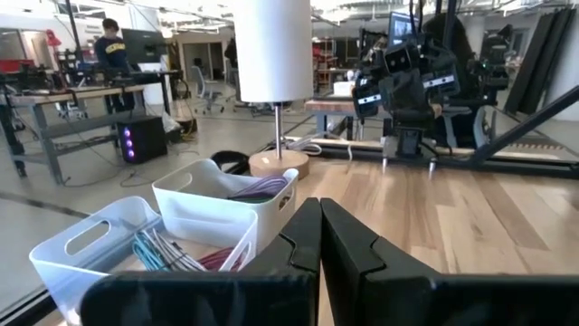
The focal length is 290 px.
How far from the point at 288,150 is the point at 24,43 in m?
4.247

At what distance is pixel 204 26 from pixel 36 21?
7.541ft

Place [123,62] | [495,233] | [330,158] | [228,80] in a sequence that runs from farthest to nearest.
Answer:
[228,80] > [123,62] > [330,158] > [495,233]

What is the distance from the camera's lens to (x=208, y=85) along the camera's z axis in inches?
204.55

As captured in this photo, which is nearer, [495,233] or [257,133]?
[495,233]

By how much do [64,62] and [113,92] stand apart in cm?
71.7

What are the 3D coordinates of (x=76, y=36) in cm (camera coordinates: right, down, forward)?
(-261.0, -156.5, 352.0)

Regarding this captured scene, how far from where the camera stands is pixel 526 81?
4.228 meters

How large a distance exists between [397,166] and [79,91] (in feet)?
10.959

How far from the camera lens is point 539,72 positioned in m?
4.097

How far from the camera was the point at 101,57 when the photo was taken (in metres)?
3.594

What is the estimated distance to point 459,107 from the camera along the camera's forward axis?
5.909 ft

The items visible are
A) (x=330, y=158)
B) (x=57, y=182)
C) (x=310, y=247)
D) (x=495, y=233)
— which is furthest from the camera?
(x=57, y=182)

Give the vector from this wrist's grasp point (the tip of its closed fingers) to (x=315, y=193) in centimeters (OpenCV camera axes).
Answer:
(3.7, 3.5, 46.9)

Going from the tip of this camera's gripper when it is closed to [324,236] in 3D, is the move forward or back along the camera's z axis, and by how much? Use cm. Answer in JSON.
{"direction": "back", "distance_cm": 2.3}

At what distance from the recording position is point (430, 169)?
26.75 inches

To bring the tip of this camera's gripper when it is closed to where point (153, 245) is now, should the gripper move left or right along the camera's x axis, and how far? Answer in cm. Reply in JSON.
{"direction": "left", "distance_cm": 17.3}

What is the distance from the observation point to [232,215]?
36.7cm

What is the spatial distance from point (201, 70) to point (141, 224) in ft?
16.854

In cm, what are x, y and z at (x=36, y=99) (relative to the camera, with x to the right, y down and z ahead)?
(-230.2, -60.0, 262.0)

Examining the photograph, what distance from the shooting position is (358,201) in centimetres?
53.9

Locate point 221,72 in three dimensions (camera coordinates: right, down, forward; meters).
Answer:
(-1.292, -1.707, 5.390)

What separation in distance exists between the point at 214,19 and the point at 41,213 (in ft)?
13.238

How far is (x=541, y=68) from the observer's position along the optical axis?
13.357ft

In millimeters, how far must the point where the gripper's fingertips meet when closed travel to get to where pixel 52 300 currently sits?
348

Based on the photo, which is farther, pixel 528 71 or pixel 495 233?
pixel 528 71

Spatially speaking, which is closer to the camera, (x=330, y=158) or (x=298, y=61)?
(x=298, y=61)
